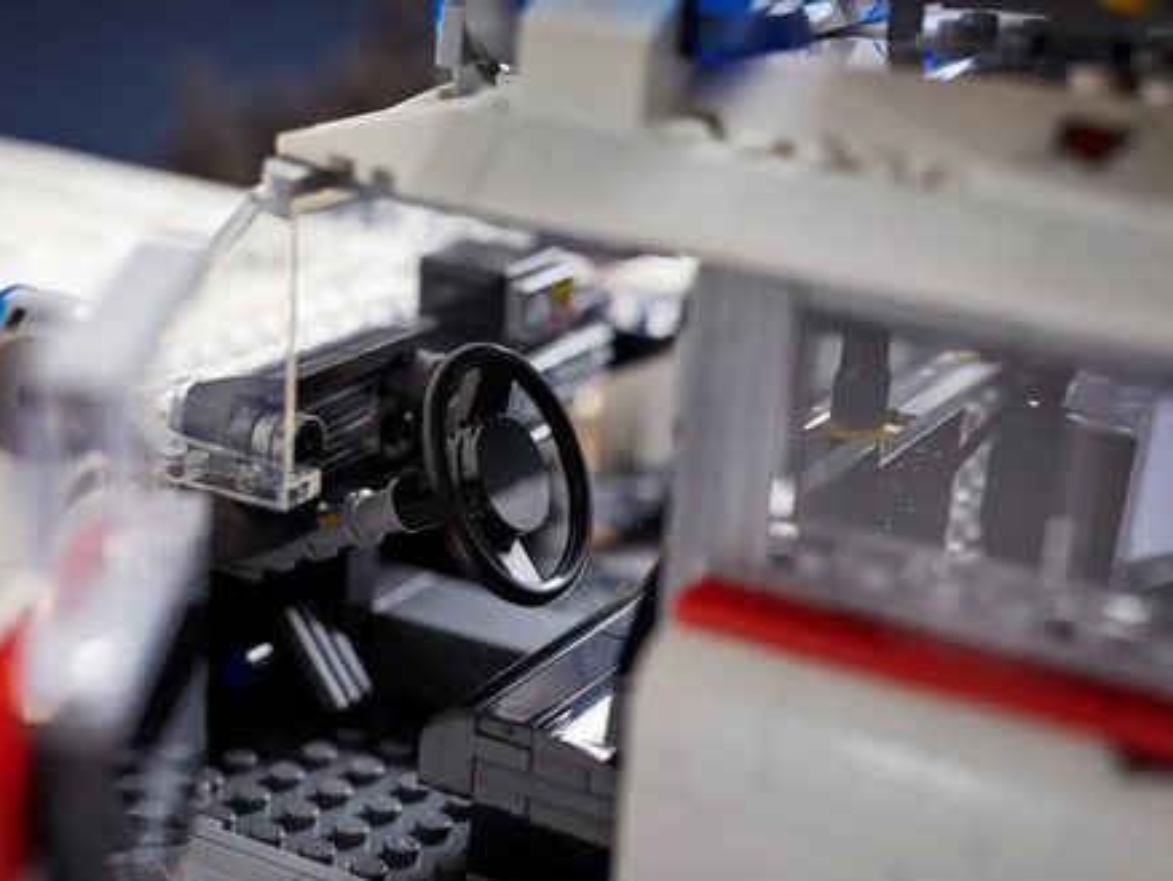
Looking through the camera, the clear windshield piece located at (285, 330) is about 385 millimetres away.
The black steering wheel appears at a camera distance of 363 millimetres.
The point at (76, 601) appears at a camera distance of 291 millimetres.
A string stretched from the black steering wheel located at (507, 472) to the clear windshield piece located at (285, 330) would measure 40 millimetres.
The distance between the lens and the point at (871, 105) is 300 millimetres.
The point at (799, 76) has a depth from the camera of 308 millimetres.
The picture puts the point at (660, 68) at a depth of 299 millimetres.
